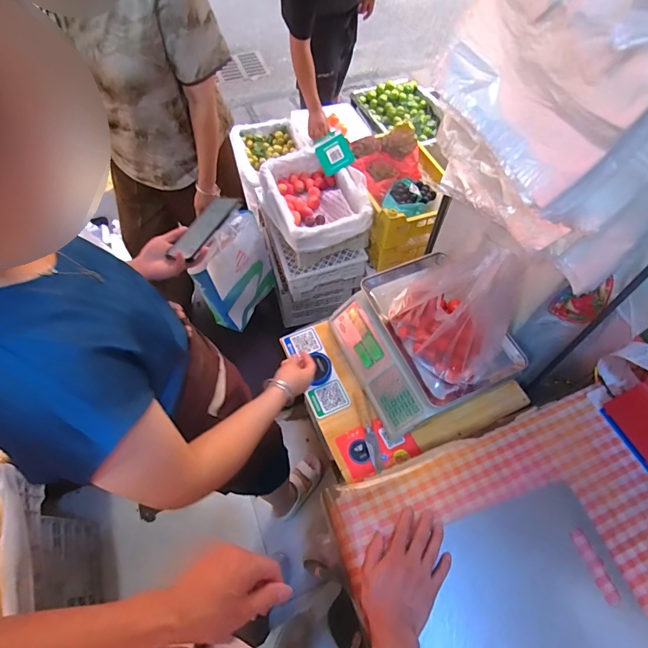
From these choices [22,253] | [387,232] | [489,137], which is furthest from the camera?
[387,232]

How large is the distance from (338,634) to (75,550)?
2.715 feet

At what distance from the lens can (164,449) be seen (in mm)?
473

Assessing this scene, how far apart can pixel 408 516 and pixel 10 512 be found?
3.139 feet

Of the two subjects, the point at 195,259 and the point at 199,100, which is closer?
the point at 195,259

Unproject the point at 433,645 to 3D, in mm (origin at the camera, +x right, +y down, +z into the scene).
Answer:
(151, 445, 545)

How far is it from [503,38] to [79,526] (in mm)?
1606

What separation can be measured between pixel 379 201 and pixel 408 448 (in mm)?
833

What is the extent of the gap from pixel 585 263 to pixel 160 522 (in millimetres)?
1471

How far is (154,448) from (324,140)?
1266 millimetres

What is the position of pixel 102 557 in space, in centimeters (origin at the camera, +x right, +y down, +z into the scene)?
(-73.2, 77.1, 130.2)

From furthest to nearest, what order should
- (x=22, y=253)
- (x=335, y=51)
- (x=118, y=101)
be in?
(x=335, y=51) > (x=118, y=101) > (x=22, y=253)

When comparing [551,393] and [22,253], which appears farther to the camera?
[551,393]

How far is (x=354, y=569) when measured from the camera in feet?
1.96

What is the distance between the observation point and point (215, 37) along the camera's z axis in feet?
2.83

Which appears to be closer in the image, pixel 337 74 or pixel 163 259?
pixel 163 259

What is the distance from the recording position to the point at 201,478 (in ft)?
1.71

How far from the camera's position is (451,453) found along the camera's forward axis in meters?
0.69

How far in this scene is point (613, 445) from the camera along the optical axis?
693 millimetres

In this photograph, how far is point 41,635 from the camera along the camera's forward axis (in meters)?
0.33

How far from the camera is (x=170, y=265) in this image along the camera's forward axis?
0.70 metres

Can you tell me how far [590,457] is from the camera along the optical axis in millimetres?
682

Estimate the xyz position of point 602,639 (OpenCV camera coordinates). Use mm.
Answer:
(392, 445, 555)
